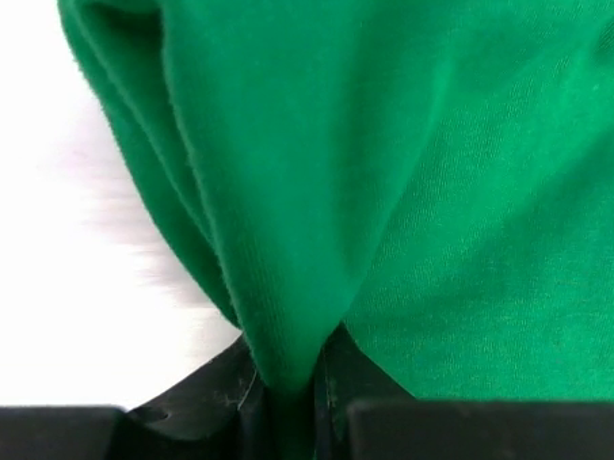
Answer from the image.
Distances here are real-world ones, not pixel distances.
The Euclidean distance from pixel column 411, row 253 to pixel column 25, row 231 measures 0.103m.
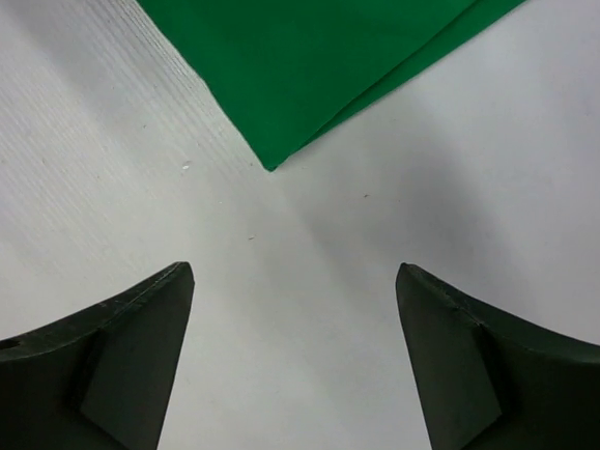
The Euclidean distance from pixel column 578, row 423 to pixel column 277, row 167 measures 0.176m.
